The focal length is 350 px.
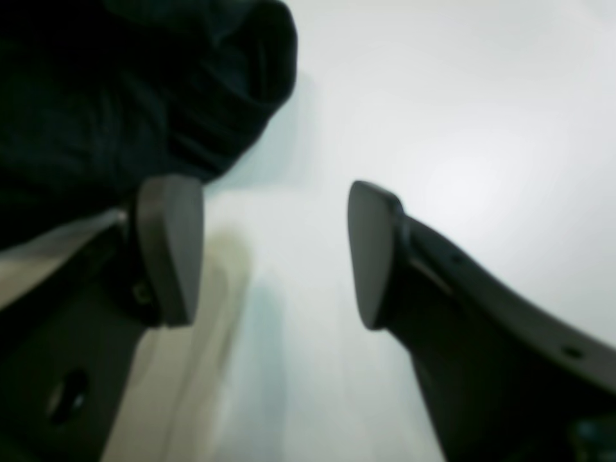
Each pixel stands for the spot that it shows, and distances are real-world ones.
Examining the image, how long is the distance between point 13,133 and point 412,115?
16.1cm

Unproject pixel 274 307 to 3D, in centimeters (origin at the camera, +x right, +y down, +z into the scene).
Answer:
(-1.4, 3.2, 14.5)

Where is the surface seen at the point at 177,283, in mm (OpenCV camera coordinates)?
(-31, 13, 81)

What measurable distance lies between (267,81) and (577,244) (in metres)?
0.164

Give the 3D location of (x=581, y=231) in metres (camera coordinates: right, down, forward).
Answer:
(0.130, 0.000, 0.181)

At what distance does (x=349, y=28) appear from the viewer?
165mm

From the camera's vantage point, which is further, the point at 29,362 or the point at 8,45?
the point at 8,45

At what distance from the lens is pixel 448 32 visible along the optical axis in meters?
0.176

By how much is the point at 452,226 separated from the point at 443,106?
2.23 inches

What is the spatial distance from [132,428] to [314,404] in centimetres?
7.2

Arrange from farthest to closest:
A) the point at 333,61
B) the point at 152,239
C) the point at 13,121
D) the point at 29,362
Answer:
the point at 333,61 → the point at 13,121 → the point at 152,239 → the point at 29,362

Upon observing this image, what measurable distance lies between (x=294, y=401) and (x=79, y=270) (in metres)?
0.106

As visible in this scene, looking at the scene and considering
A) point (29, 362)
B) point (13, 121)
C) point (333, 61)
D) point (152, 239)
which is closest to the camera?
point (29, 362)

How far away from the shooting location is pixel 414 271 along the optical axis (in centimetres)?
7.9

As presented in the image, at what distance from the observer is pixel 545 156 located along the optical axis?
0.181 meters

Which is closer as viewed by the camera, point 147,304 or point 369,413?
point 147,304

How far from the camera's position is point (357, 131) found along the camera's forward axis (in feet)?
0.528

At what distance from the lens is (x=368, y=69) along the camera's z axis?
0.542ft

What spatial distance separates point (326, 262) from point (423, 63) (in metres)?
0.105

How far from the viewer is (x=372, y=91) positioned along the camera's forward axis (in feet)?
0.540

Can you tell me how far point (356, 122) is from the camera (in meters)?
0.161

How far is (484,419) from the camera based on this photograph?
6.4cm

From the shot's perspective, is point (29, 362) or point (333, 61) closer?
point (29, 362)
